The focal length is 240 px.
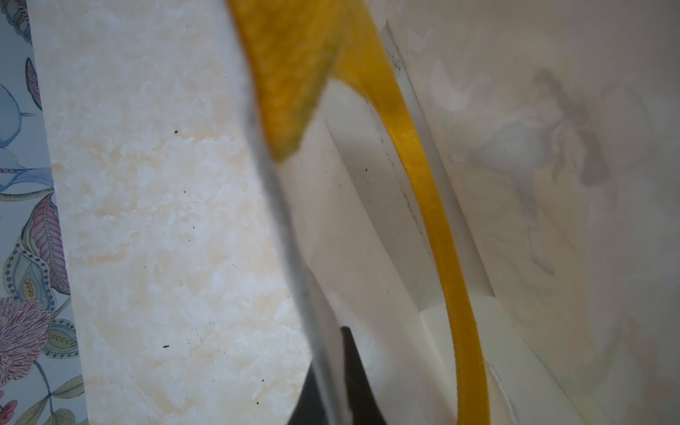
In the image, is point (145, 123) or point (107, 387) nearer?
point (145, 123)

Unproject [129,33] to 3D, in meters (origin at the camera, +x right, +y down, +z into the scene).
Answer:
(-0.229, -0.180, 0.263)

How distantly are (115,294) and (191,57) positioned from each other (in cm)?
27.1

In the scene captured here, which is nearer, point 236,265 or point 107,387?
point 236,265

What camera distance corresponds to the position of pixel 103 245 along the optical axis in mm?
280

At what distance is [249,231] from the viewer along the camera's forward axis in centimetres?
26.5

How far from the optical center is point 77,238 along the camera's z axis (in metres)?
0.283

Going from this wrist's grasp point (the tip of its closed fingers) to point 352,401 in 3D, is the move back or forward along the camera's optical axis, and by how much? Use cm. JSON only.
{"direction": "back", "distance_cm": 3.3}

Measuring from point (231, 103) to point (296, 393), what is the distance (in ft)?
1.021

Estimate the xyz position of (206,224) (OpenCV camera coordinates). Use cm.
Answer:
(-14.7, 1.8, 26.8)

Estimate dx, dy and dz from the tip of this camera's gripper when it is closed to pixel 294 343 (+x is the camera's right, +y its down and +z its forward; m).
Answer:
(-0.047, 0.093, 0.173)

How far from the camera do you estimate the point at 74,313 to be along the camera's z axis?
289 mm

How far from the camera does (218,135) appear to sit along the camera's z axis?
0.261 meters

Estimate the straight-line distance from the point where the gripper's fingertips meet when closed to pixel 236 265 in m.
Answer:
0.207

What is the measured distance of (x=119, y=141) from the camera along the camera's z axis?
271mm

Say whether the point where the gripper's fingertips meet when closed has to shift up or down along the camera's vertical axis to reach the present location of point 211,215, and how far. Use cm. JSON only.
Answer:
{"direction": "up", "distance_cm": 4.1}

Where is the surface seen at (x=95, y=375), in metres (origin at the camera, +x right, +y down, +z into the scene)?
(-0.295, 0.194, 0.292)

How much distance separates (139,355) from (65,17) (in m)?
0.372

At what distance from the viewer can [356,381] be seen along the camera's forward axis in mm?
68

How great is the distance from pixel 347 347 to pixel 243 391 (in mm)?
272

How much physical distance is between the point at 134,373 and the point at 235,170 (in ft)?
0.862

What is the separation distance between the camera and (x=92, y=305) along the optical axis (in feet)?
0.939

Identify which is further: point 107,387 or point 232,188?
point 107,387

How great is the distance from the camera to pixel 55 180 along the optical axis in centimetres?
28.1

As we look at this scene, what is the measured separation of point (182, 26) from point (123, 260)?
0.844 ft
